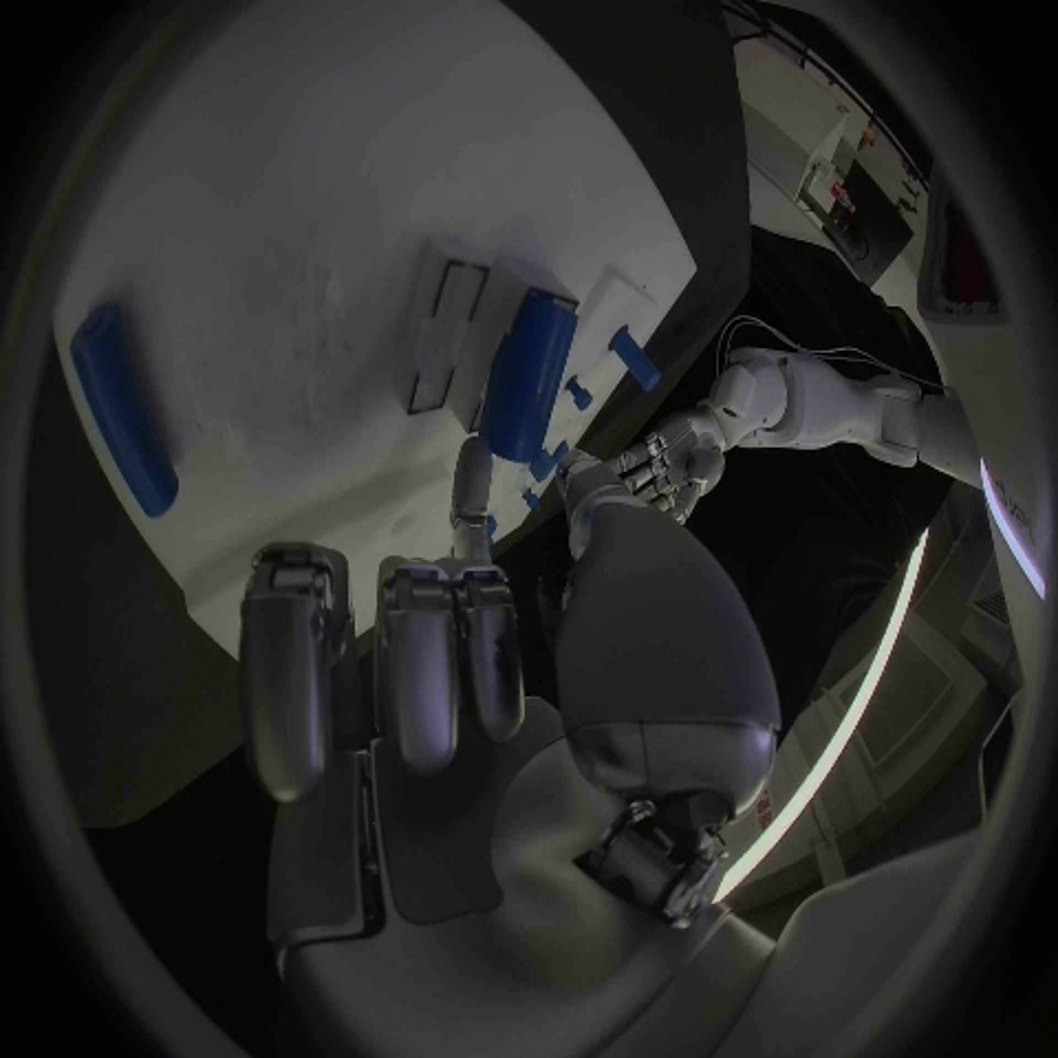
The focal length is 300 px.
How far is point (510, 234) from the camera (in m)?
0.094
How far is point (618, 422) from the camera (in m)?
0.491
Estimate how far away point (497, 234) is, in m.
0.091
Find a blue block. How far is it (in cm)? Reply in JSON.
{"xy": [530, 375], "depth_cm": 11.5}
